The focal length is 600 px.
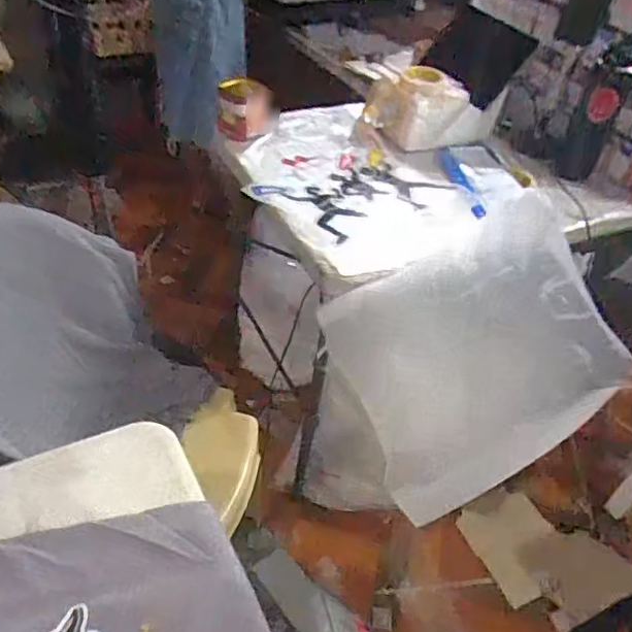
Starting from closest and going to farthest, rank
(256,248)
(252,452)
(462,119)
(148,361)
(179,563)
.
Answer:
(179,563)
(252,452)
(148,361)
(462,119)
(256,248)

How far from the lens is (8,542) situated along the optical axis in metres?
0.589

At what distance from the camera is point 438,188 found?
4.268 feet

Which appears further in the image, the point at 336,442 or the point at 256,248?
the point at 256,248

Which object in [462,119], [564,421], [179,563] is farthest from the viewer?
[462,119]

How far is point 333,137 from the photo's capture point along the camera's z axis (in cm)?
141.3

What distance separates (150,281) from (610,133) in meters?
1.433

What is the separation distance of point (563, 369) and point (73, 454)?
0.611 meters

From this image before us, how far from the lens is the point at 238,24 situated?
6.242ft

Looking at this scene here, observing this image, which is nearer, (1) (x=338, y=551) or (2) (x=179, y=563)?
(2) (x=179, y=563)

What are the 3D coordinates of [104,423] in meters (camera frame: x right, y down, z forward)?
(-0.409, 0.208, 1.137)

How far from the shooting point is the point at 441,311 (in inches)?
32.87

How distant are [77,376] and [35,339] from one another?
0.108 meters

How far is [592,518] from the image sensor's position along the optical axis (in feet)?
5.059

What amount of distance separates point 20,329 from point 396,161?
84.2 cm

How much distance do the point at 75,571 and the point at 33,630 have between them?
0.201 ft

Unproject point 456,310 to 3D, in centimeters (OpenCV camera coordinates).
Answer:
(19.0, -0.6, 83.3)

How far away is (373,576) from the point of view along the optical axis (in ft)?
4.720

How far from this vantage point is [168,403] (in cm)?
121.1

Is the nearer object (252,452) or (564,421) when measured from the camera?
(564,421)

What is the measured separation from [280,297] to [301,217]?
0.568 meters

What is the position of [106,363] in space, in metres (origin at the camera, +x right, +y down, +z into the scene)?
(-0.414, 0.094, 1.166)

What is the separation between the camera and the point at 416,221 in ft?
4.024
